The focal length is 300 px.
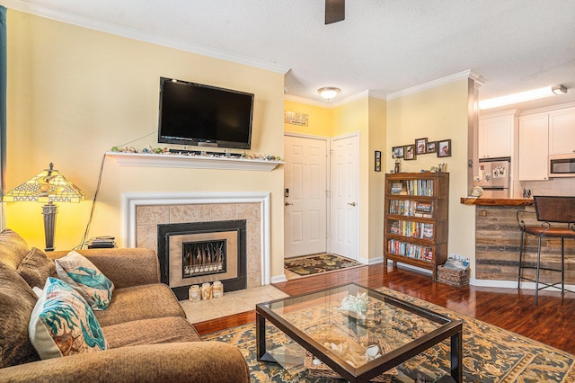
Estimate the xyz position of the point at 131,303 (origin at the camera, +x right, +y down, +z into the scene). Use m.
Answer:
(-0.96, 0.69, 1.81)

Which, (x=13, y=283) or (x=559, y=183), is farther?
(x=559, y=183)

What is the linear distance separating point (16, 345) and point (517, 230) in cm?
426

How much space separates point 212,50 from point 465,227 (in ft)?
12.0

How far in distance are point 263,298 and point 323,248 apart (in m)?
2.27

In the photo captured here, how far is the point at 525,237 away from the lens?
3.36m

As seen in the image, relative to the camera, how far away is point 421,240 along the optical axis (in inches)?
152

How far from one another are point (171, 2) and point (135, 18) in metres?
0.47

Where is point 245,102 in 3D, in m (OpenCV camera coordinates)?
(-0.46, -0.97, 3.24)

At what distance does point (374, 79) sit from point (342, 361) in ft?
11.9

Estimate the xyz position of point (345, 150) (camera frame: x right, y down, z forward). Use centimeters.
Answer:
(96, -68, 489)

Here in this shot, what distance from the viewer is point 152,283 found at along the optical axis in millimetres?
2213

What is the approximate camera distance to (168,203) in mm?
2959

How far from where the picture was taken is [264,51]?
319cm

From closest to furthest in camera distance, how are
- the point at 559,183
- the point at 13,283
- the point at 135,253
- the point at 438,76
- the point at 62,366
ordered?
the point at 62,366
the point at 13,283
the point at 135,253
the point at 438,76
the point at 559,183

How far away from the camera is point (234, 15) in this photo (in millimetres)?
2537

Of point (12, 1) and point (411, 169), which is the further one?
point (411, 169)

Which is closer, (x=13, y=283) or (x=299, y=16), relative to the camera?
(x=13, y=283)

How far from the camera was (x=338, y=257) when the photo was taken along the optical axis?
4.86 metres

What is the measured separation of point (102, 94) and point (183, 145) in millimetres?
816

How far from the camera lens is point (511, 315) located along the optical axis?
8.79 feet

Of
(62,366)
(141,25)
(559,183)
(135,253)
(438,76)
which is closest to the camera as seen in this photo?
(62,366)

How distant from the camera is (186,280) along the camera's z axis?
10.0 ft
